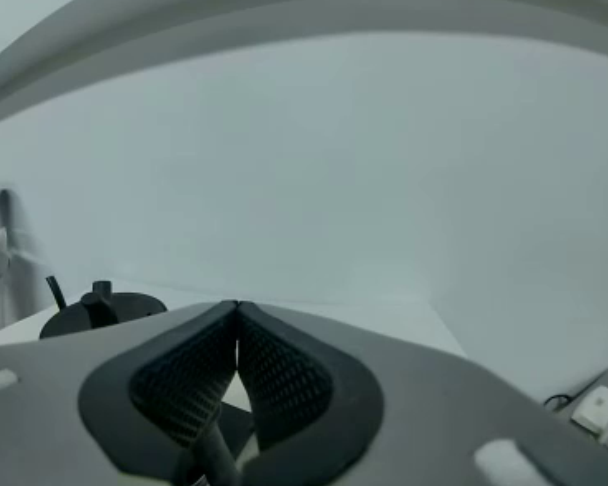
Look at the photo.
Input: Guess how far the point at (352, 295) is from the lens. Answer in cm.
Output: around 54.8 centimeters
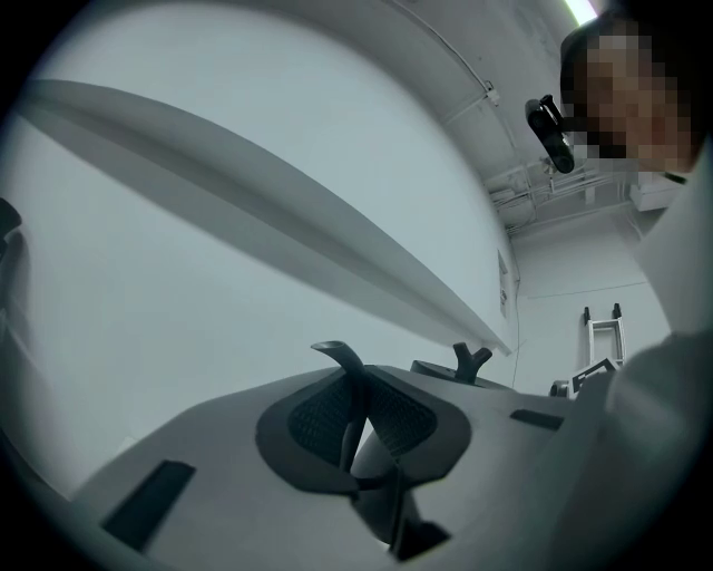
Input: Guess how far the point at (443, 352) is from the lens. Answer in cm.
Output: around 76.7 centimeters
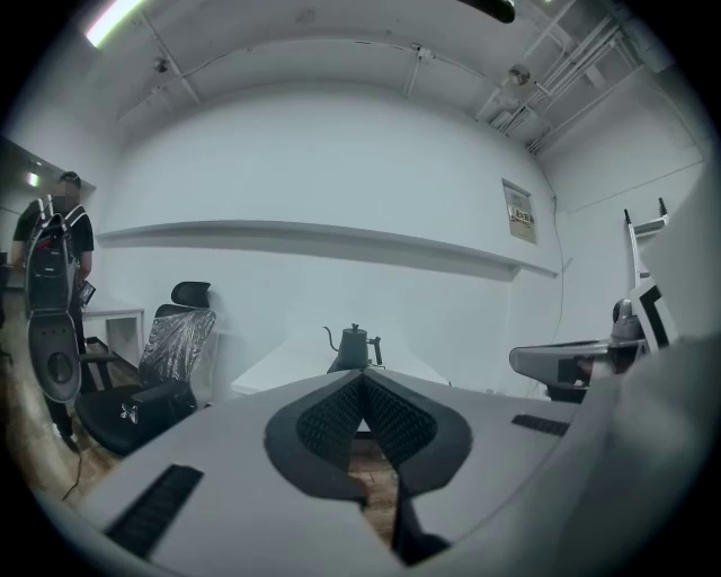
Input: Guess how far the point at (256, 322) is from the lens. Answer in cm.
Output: around 100.6 centimeters
